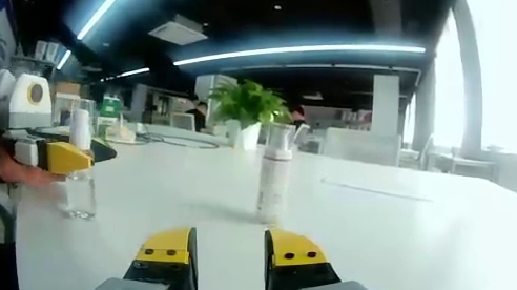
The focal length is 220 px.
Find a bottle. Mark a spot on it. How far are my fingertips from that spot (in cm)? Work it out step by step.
Where the fingertips would meet: pixel (256, 215), depth ≈ 12.8 cm
Bottle: pixel (276, 162), depth ≈ 25.0 cm
Ahead = object depth - fingertip depth = 25.0 - 12.8 = 12.2 cm
Right of the fingertips ≈ 3.3 cm
Down from the fingertips ≈ -1.3 cm
Straight-line distance = √(ahead² + right² + down²) = √(12.2² + 3.3² + (-1.3)²) = 12.7 cm
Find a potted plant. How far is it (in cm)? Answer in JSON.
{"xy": [246, 104], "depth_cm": 93.9}
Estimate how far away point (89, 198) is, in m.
0.178
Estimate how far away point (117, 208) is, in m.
0.224
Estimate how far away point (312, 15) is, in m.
3.009
